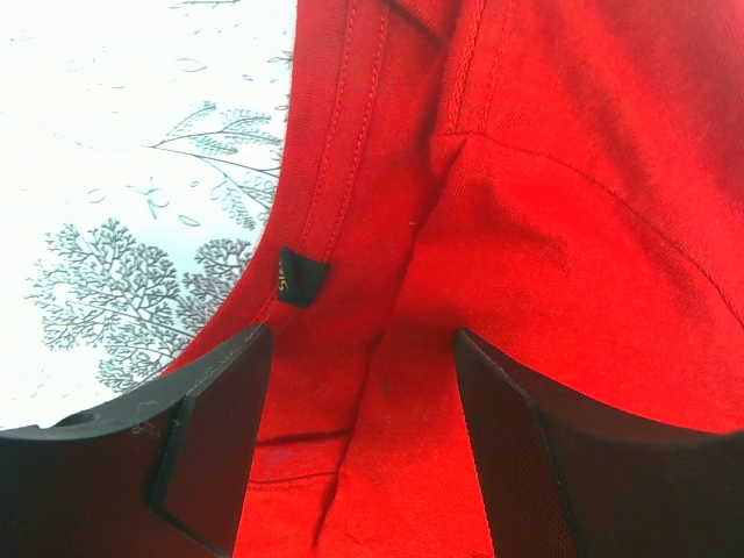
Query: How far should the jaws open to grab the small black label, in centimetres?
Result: Approximately 1.4 cm.
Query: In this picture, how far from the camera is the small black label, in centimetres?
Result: It's roughly 14.3 cm from the lens.
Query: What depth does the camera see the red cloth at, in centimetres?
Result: I'd estimate 13.1 cm.
